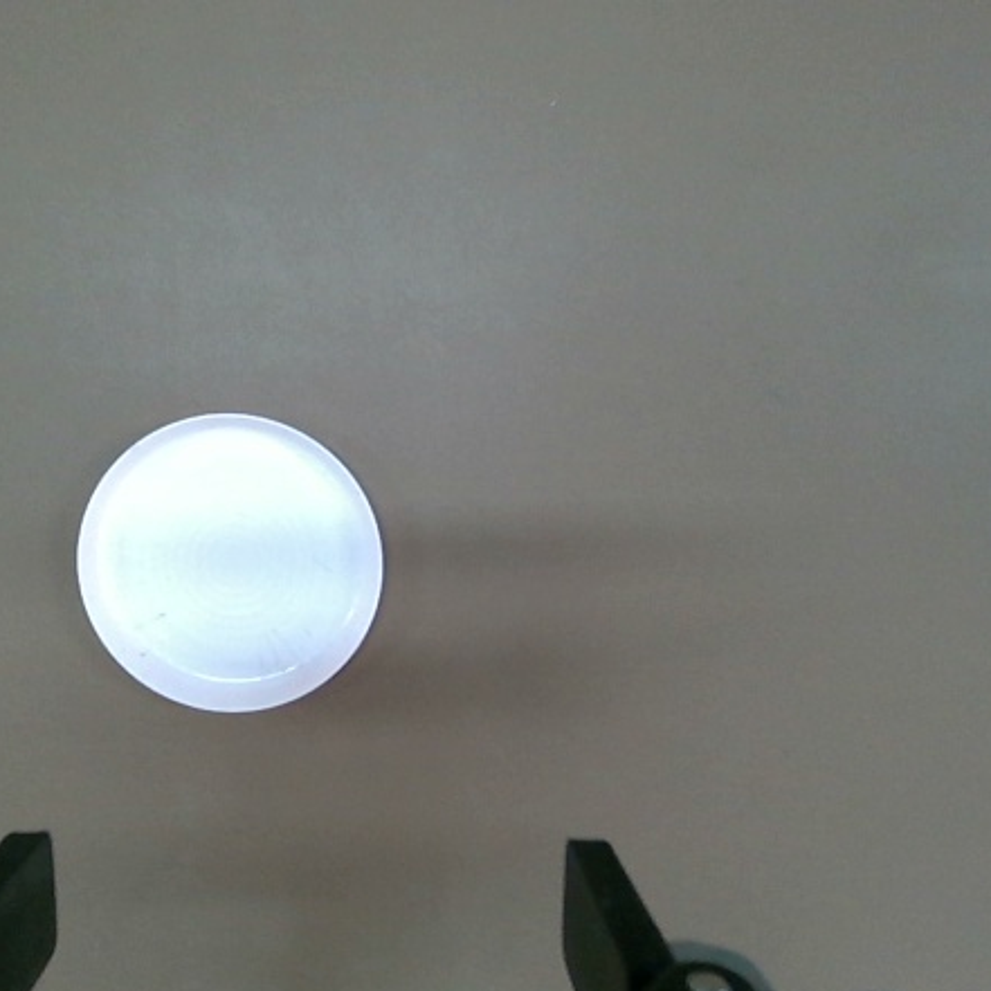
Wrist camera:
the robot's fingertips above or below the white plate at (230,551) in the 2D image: below
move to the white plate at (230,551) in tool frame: left 75 mm, up 10 mm, forward 385 mm
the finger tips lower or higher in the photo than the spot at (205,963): higher
